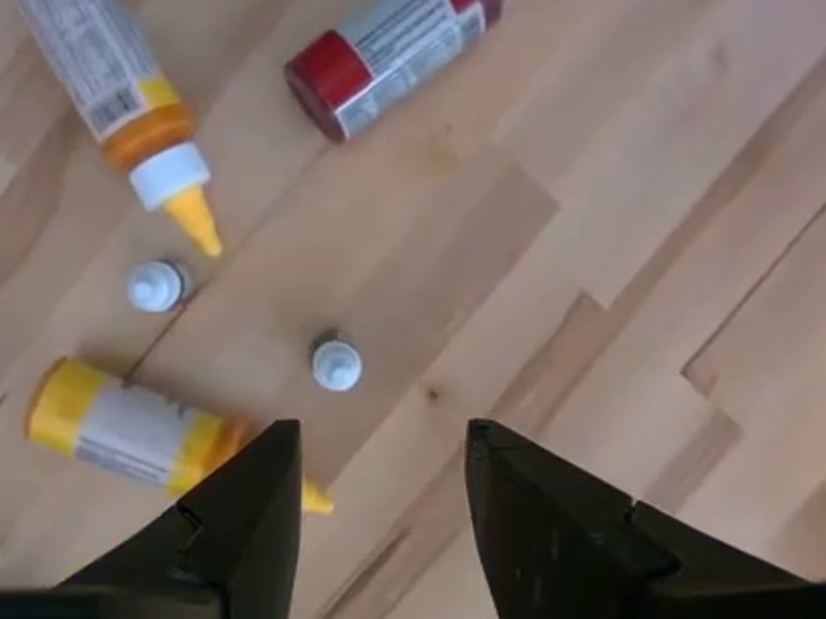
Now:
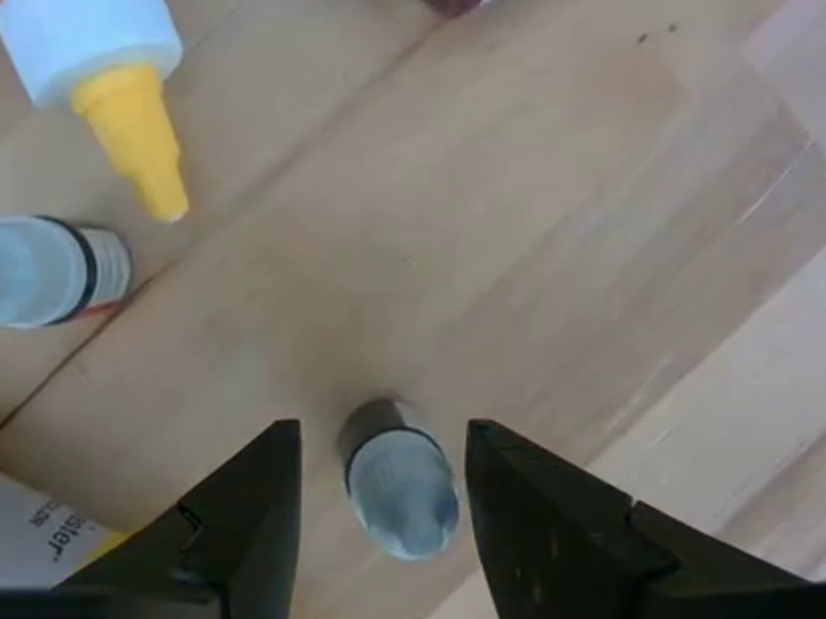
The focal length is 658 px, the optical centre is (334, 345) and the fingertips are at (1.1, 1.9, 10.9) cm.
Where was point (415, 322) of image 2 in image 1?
[339, 291]
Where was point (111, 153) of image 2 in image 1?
[184, 228]
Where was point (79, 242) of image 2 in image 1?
[175, 270]
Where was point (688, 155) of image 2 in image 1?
[465, 191]
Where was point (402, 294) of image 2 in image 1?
[331, 278]
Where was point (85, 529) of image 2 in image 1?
[188, 408]
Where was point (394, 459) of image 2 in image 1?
[332, 352]
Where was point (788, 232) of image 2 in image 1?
[523, 224]
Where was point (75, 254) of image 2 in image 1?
[179, 277]
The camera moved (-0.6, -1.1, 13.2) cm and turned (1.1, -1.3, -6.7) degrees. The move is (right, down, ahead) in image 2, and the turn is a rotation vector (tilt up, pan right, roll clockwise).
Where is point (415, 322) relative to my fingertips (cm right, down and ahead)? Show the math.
In image 1: (339, 291)
Lens distortion: too large to triangulate
Depth ~ 13.6 cm
Right of the camera = (x - centre x) * depth / focal length = (415 - 334) * 13.6 / 658 = 1.7 cm
Down from the camera = (y - centre y) * depth / focal length = (322 - 345) * 13.6 / 658 = -0.5 cm
From the fingertips = (right, down, depth) - fingertips = (1.7, -0.5, 13.6) - (1.1, 1.9, 10.9) = (0.6, -2.4, 2.7) cm
Between the fingers? no
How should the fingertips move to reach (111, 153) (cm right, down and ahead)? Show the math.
In image 1: (184, 228)
Lens distortion: small
With the camera's turn undone = (184, 228) rotated by (-1.1, 1.3, 6.7) degrees = (214, 226)
Disparity in x = 214 - 111 = 103 px
Pixels from centre = 214 - 334 = -120 px
Depth = (focal length * move right - pixels from centre * move ahead) / disparity = (658 * (-0.6) - (-120) * 13.2) / 103 = (-394.8 - (-1584)) / 103 = 1189.2 / 103 = 11.5 cm
Right of the camera = (x - centre x) * depth / focal length = (111 - 334) * 11.5 / 658 = -3.9 cm
Down from the camera = (y - centre y) * depth / focal length = (153 - 345) * 11.5 / 658 = -3.4 cm
From the fingertips = (right, down, depth) - fingertips = (-3.9, -3.4, 11.5) - (1.1, 1.9, 10.9) = (-5.0, -5.3, 0.6) cm
Between the fingers? no
